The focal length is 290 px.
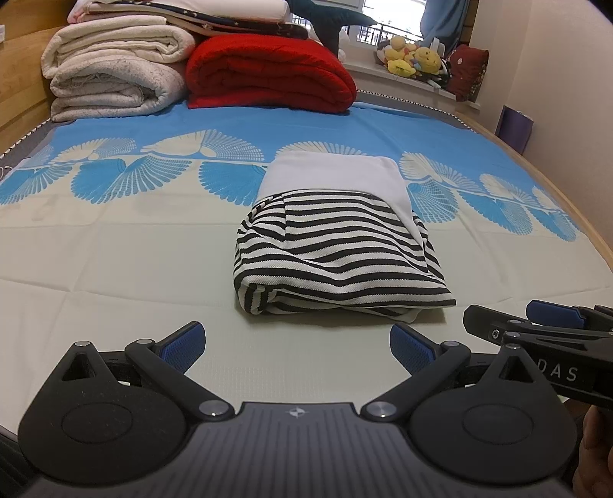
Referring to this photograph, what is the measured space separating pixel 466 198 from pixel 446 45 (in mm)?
1711

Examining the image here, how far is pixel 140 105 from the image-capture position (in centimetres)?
72.2

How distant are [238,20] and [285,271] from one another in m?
0.928

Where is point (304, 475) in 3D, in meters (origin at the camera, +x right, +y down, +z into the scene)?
(0.001, 0.040, 0.041)

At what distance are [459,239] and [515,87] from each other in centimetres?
153.2

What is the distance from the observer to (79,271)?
0.301 metres

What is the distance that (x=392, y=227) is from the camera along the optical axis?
0.352 meters

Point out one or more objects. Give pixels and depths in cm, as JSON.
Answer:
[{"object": "folded striped garment", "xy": [337, 252], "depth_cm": 29.7}]

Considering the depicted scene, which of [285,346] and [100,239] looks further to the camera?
[100,239]

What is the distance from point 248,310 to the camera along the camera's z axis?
0.295m

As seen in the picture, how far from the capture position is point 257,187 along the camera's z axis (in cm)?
49.2

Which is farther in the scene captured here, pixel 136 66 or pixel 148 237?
pixel 136 66

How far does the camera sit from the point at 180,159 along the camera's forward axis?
0.536 m

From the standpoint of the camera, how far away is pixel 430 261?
366 mm

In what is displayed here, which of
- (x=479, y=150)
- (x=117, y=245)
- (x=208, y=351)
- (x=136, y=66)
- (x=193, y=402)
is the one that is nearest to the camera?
(x=193, y=402)

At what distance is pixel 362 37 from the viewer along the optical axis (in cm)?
174.5

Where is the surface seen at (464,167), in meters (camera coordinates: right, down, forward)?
(0.512, -0.279, 0.762)

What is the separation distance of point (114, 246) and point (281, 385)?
0.294m
